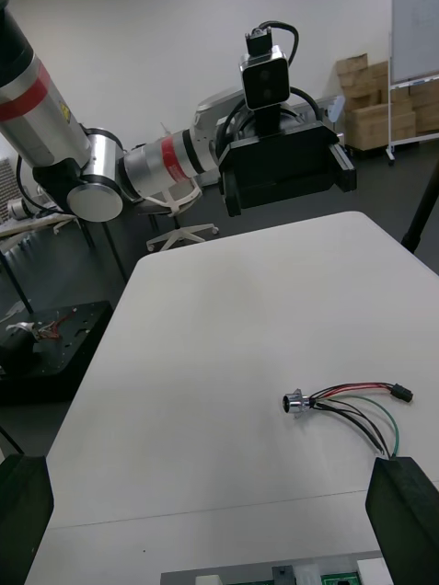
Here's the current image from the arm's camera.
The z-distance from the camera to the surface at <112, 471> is 1.6ft.
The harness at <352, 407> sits 1.6ft from the camera.
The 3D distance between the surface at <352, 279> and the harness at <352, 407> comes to 1.2ft.
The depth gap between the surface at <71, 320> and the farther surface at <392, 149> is 7.5ft.
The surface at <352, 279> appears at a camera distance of 2.6ft.
